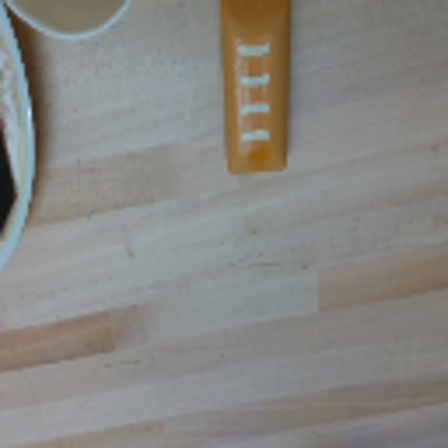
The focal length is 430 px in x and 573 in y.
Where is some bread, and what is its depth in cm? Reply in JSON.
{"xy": [250, 89], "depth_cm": 30.3}
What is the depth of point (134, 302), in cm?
39.7
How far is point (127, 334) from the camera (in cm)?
41.0
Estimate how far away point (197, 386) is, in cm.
43.3
